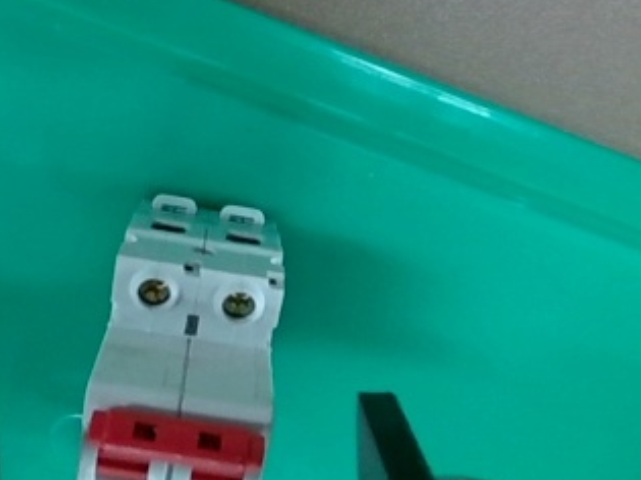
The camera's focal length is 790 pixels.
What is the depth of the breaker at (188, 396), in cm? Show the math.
True size ≈ 3.4 cm
Edges: (89, 382), (270, 408)
Size in pixels = √((270 − 89)² + (408 − 382)²) = 183 px
Distance = focal length × true size / size in pixels = 790 × 3.4 / 183 = 14.7 cm
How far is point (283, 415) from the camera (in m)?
0.218
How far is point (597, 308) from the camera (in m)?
0.208
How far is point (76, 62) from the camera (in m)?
0.195
